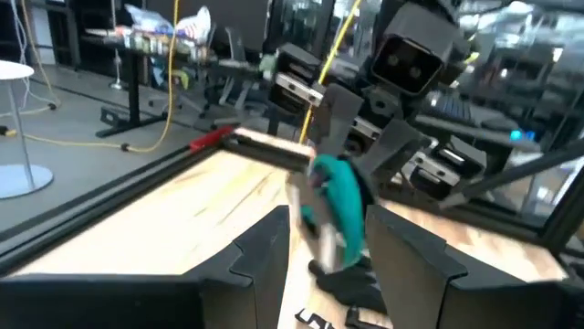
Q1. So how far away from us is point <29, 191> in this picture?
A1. about 166.9cm

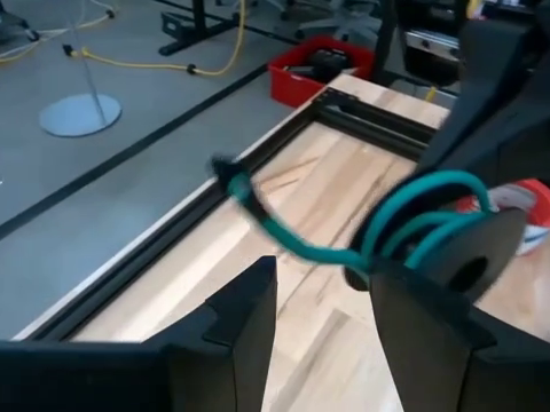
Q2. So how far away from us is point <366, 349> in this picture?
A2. about 34.5cm

